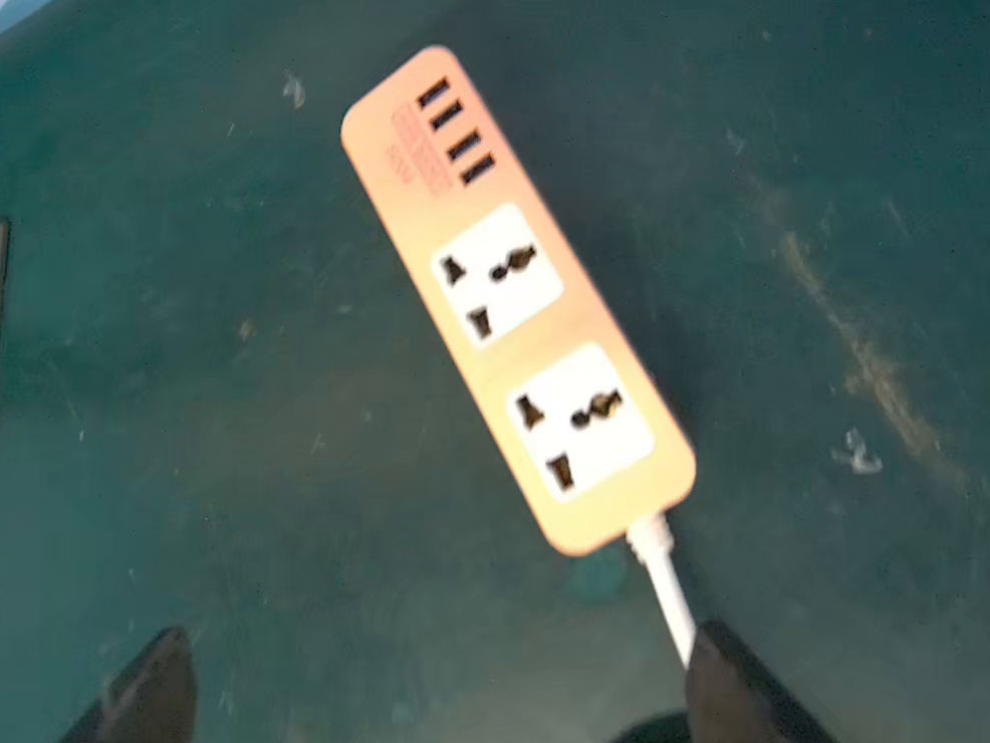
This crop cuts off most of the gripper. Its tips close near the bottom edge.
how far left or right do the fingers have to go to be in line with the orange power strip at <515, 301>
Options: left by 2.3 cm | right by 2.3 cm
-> right by 2.3 cm
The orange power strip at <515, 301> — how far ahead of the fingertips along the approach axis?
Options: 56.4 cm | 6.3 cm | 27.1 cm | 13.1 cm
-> 13.1 cm
